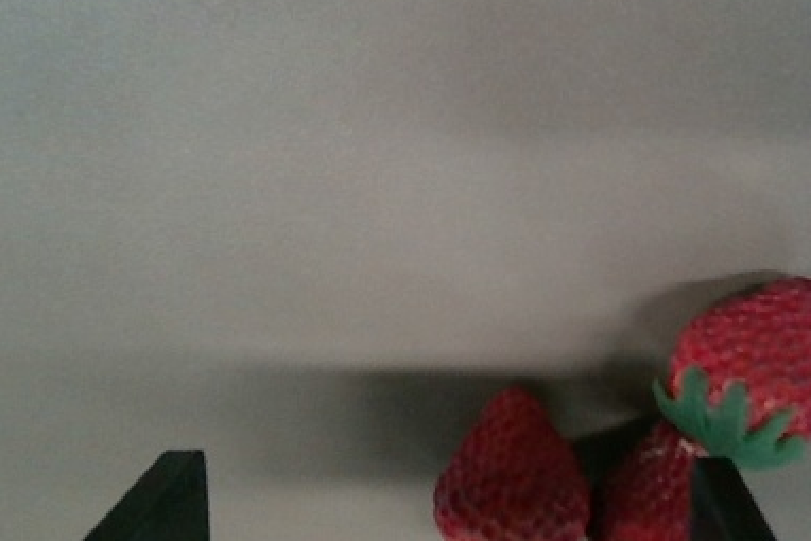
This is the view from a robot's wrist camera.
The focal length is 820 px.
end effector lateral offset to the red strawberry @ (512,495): 1 centimetre right.
